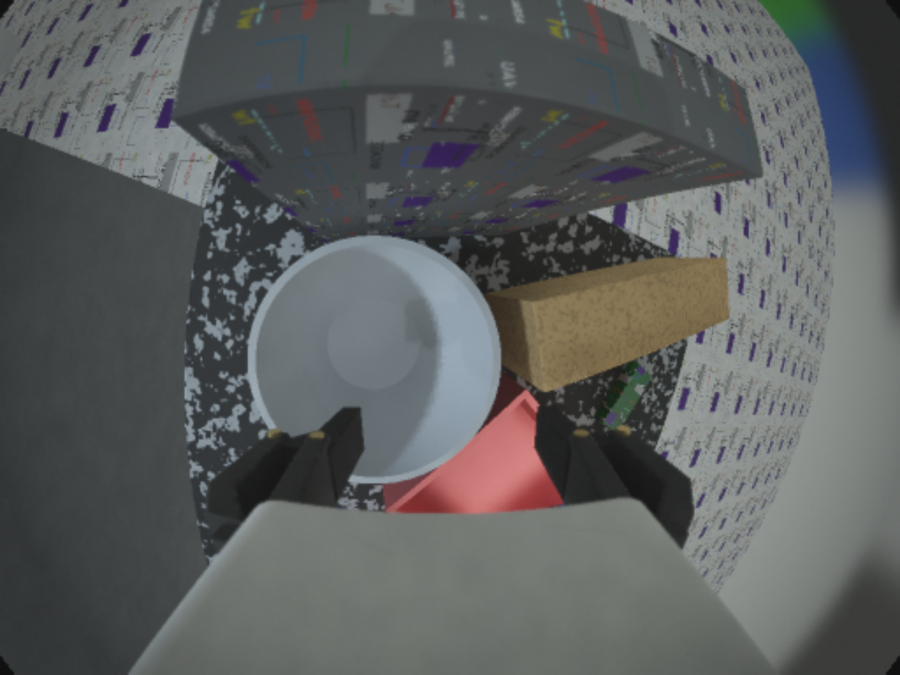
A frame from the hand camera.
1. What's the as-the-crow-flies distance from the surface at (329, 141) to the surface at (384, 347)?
20.5 centimetres.
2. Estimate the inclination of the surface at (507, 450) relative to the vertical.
90 degrees.
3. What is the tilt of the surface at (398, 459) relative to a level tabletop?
76 degrees.
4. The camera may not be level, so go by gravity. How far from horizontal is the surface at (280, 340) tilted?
69 degrees.
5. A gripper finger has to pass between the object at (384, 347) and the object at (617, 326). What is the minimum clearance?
2.1 centimetres.
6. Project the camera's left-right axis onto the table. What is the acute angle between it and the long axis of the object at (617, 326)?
12 degrees.
